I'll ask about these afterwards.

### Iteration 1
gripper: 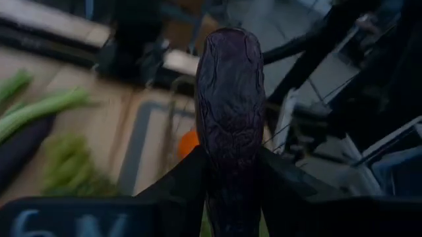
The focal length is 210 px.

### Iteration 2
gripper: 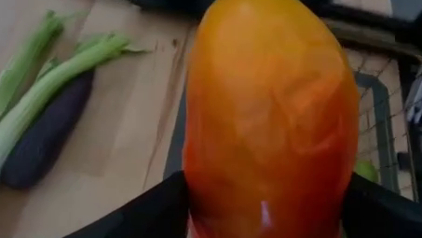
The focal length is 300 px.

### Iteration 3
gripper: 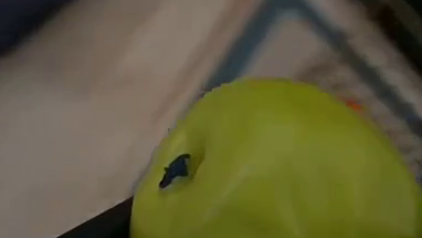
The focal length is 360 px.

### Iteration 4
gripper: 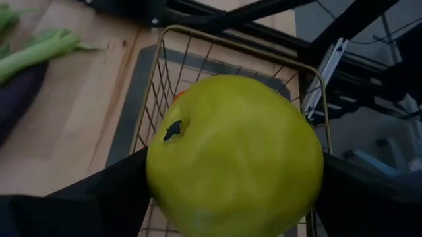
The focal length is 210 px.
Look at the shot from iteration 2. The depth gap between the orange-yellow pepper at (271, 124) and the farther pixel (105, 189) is 26 centimetres.
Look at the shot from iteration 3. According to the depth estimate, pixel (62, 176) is 26 centimetres from the camera.
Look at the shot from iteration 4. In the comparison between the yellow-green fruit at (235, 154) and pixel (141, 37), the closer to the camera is the yellow-green fruit at (235, 154).
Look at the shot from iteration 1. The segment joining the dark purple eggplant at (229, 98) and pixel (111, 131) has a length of 33 centimetres.
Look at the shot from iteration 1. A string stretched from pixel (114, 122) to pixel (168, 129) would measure 10 centimetres.
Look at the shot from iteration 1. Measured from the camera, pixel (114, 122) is 38 centimetres away.
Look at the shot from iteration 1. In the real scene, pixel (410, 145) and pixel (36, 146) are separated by 202 centimetres, point to point.
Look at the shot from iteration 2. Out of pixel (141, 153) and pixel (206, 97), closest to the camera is pixel (206, 97).
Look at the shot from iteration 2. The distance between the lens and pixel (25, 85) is 38 centimetres.
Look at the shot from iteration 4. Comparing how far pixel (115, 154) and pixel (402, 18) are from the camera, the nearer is pixel (115, 154).
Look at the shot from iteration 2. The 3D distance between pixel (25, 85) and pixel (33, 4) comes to 15 centimetres.
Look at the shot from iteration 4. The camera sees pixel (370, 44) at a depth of 212 centimetres.
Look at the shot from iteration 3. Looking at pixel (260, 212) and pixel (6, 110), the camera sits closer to pixel (260, 212).
